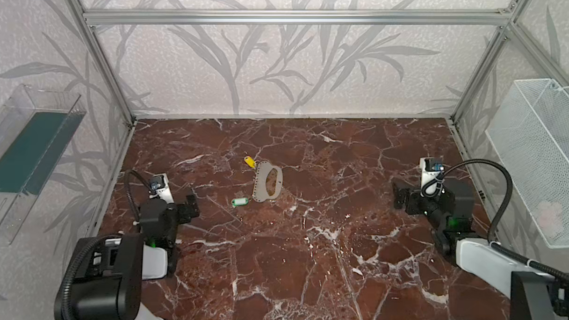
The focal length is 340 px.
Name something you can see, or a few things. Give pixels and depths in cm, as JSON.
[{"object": "pink object in basket", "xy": [548, 214], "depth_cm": 74.7}]
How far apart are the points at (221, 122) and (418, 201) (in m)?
0.704
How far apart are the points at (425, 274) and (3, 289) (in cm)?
97.0
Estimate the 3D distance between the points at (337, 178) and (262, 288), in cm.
40.4
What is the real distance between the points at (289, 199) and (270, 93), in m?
0.392
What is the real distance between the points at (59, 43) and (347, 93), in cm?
87.8
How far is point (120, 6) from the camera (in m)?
0.954
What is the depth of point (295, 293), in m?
0.854
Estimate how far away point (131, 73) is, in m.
1.125
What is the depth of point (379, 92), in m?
1.216
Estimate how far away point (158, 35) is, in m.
1.025
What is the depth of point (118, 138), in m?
1.223
